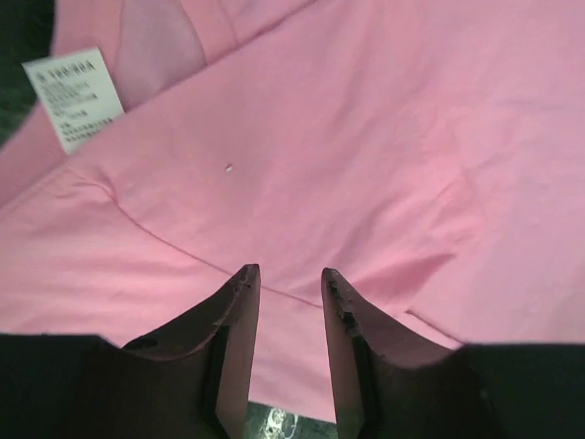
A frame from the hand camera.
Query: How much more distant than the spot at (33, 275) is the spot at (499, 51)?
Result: 37 mm.
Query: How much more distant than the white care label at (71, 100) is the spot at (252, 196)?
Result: 41 mm.
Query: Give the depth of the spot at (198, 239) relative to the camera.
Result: 206 mm.
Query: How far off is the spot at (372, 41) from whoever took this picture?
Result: 199 mm.
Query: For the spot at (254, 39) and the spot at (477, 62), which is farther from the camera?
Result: The spot at (477, 62).
